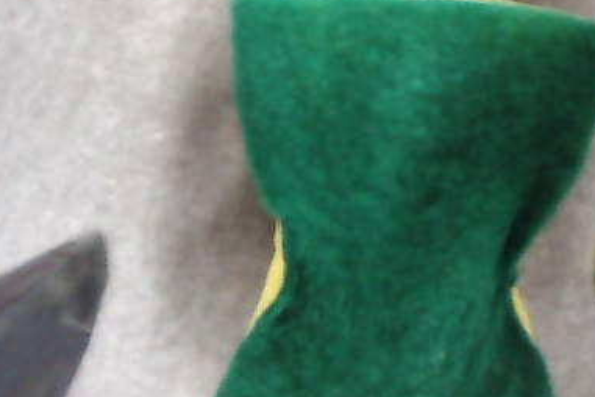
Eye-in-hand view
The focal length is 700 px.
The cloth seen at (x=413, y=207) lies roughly 0.018 m from the fingertips.
